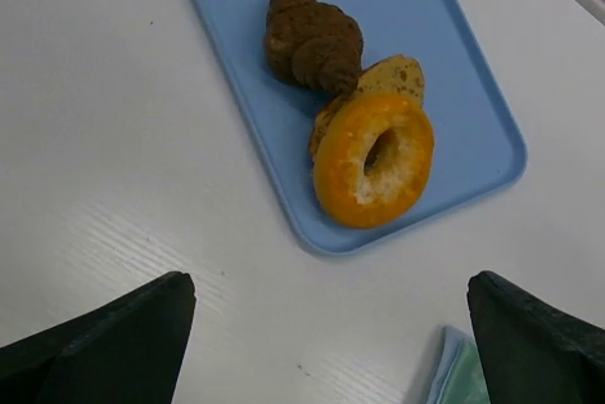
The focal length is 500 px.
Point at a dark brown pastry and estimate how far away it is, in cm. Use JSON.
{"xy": [311, 37], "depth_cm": 33.6}
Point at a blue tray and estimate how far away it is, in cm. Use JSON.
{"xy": [463, 106], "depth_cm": 42.8}
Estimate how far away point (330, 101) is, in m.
0.35
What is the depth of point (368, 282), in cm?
36.5
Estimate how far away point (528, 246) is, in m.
0.42
